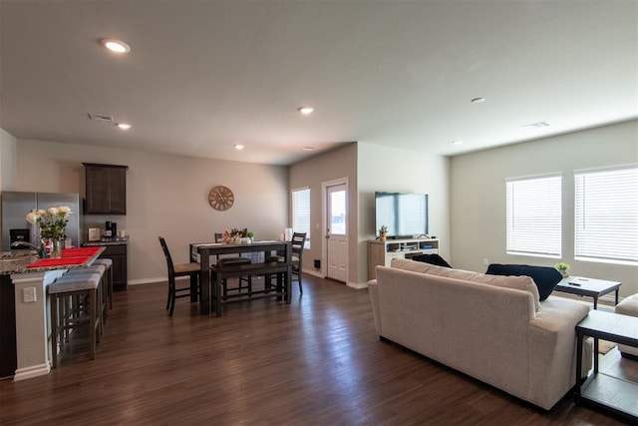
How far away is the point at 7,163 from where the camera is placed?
4777 mm

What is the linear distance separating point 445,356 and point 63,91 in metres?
4.64

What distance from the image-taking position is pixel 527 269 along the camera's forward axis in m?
2.45

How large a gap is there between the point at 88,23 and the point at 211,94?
1.30 meters

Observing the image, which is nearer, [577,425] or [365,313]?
[577,425]

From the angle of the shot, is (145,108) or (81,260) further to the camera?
(145,108)

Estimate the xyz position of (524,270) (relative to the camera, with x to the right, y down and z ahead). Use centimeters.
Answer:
(168, 47, 244)

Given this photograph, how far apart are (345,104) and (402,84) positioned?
2.52 ft

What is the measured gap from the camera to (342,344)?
3.10 meters

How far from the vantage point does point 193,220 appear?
6633mm

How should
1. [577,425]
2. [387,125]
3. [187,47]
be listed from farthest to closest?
[387,125]
[187,47]
[577,425]

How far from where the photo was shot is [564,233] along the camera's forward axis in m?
5.16

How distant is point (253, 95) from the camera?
3.39 m

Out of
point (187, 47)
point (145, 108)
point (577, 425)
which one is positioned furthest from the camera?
point (145, 108)

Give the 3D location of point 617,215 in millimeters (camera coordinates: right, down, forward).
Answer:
(4589, 46, 4609)

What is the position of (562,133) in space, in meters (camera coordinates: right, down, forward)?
(4.13, -1.35, 5.09)

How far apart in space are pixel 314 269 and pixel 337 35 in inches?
210

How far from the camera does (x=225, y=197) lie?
701cm

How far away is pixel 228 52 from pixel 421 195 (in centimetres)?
489

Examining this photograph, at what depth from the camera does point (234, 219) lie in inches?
281

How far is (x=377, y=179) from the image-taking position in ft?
19.2

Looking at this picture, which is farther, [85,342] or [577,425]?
[85,342]

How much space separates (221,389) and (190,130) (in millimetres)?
3792
